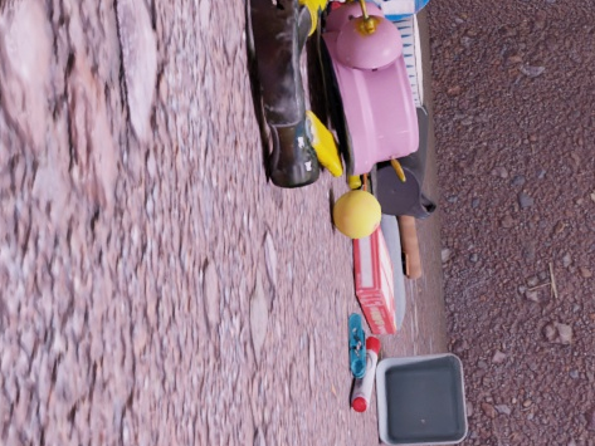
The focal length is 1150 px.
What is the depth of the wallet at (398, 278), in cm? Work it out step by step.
Edges: (385, 215), (401, 327)
True size across the line of sight ~ 12.7 cm
Apparent size = sqrt((401 - 385)**2 + (327 - 215)**2) = 113 px
Distance = focal length * true size / apparent size = 1150 * 12.7 / 113 = 129.2 cm
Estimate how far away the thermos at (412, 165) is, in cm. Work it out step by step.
Edges: (416, 108), (425, 217)
True size across the line of sight ~ 12.8 cm
Apparent size = sqrt((425 - 416)**2 + (217 - 108)**2) = 109 px
Distance = focal length * true size / apparent size = 1150 * 12.8 / 109 = 135.0 cm
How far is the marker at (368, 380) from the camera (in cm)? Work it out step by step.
Edges: (371, 336), (359, 412)
True size across the line of sight ~ 6.9 cm
Apparent size = sqrt((371 - 359)**2 + (412 - 336)**2) = 77 px
Distance = focal length * true size / apparent size = 1150 * 6.9 / 77 = 103.1 cm
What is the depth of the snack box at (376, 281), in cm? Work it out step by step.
Edges: (376, 226), (389, 334)
True size across the line of sight ~ 10.8 cm
Apparent size = sqrt((389 - 376)**2 + (334 - 226)**2) = 109 px
Distance = focal length * true size / apparent size = 1150 * 10.8 / 109 = 113.9 cm
